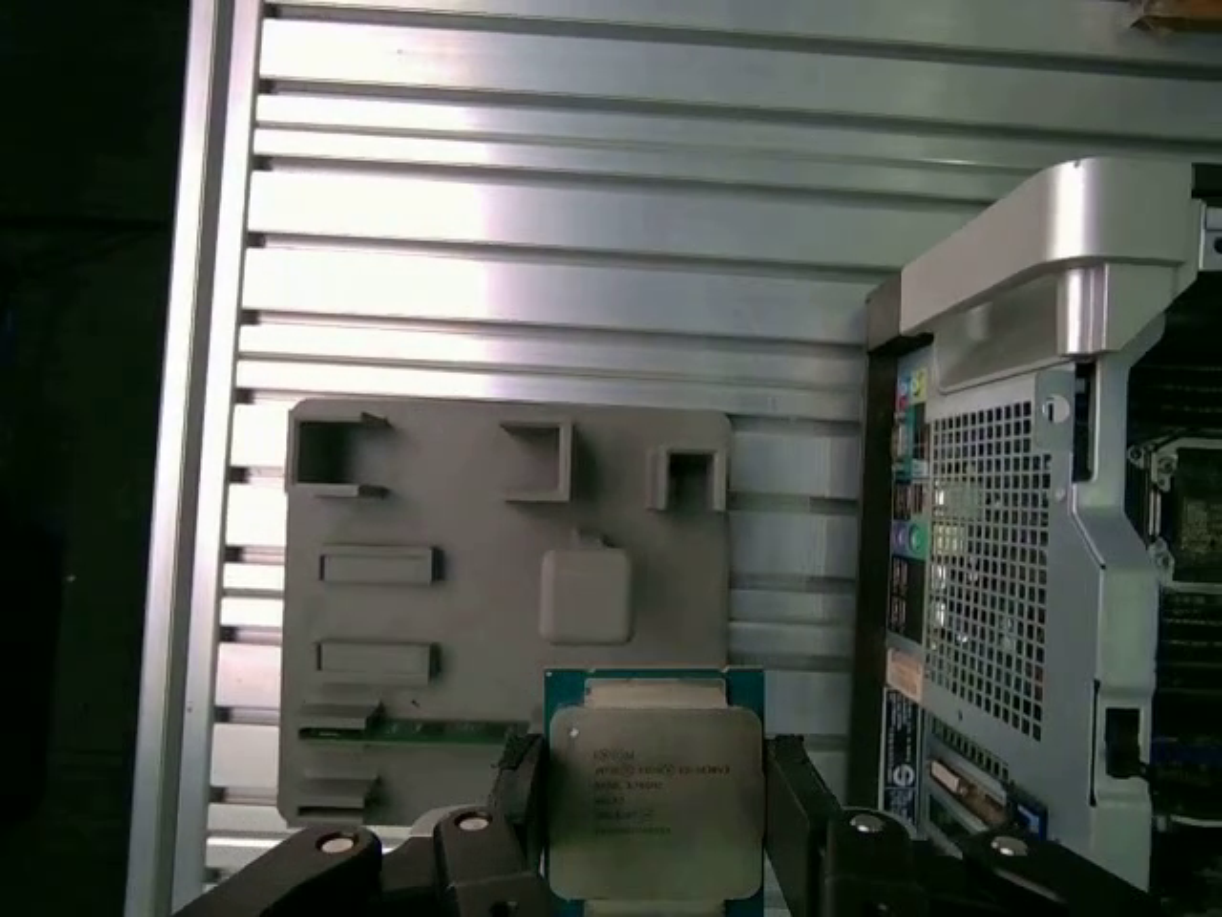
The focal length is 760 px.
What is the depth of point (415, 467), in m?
0.37
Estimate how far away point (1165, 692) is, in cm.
36.3
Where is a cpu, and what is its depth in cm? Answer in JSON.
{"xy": [650, 791], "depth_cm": 15.0}
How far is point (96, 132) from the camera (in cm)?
119.8
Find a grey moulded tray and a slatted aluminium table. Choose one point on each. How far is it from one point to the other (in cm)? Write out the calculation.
Grey moulded tray: pixel (480, 497), depth ≈ 37.3 cm
Slatted aluminium table: pixel (575, 191), depth ≈ 38.4 cm
Gap across the image ≈ 16.2 cm
Depth gap = 38.4 − 37.3 = 1.1 cm
Distance = √(gap across the image² + depth gap²) = √(16.2² + 1.1²) = 16.2 cm
